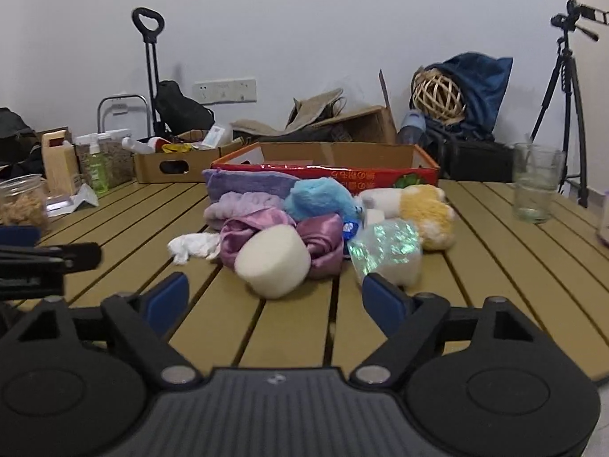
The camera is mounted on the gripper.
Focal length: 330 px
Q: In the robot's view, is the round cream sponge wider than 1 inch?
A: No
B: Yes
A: B
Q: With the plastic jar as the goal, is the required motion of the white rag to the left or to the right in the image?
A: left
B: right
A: A
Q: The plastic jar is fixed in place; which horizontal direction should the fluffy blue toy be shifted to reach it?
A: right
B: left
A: B
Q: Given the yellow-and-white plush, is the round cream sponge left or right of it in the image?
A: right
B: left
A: B
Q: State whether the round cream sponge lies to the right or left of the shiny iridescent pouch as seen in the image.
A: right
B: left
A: B
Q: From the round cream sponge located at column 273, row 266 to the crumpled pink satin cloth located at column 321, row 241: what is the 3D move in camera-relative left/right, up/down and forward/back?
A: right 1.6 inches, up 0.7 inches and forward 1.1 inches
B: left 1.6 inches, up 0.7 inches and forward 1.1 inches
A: A
